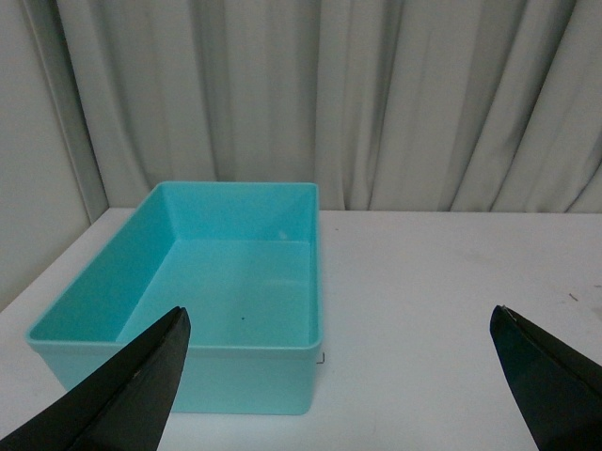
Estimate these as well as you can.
[request] 500 millimeters: is the bin at <235, 381> farther than that from the camera?
[reply] no
[request] Okay, point <86, 432> versus point <70, 164>: which one's closer to the camera?
[reply] point <86, 432>
[request] At what distance from the camera does point <228, 116> appear?
[reply] approx. 588 millimeters
[request] Need depth of point <568, 386> from the camera.
[reply] approx. 75 millimeters
[request] From where the camera sits, does point <83, 125> lie nearer than point <118, 318>?
[reply] no
[request] Report the depth value at point <267, 163>.
[reply] approx. 622 millimeters
